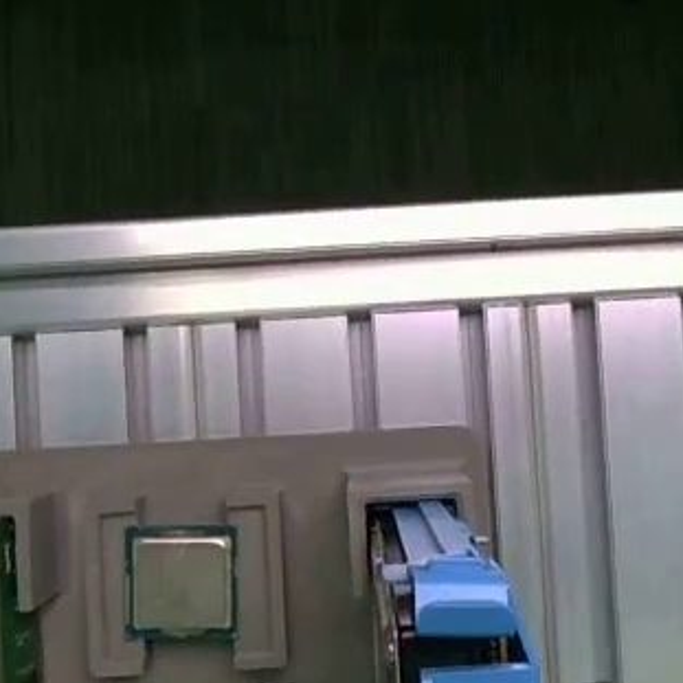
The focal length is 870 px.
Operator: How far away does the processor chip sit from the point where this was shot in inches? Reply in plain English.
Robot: Its depth is about 11.1 inches.
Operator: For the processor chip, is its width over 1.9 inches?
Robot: no
